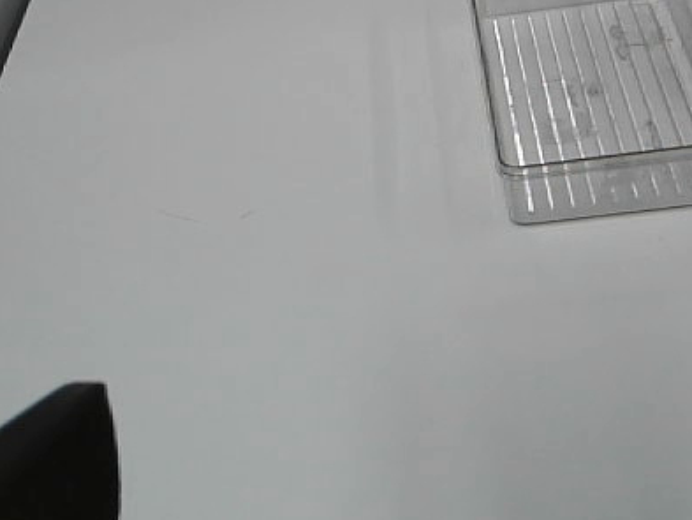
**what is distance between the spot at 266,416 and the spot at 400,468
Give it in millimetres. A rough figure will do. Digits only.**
67

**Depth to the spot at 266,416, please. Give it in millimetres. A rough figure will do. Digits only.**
403

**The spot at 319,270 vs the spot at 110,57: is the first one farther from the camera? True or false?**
false

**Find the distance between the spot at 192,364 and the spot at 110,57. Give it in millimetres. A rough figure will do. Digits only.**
250

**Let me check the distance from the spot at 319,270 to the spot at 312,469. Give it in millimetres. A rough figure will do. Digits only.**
106

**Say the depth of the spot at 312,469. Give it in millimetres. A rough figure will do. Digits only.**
383

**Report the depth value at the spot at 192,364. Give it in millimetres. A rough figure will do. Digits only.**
427

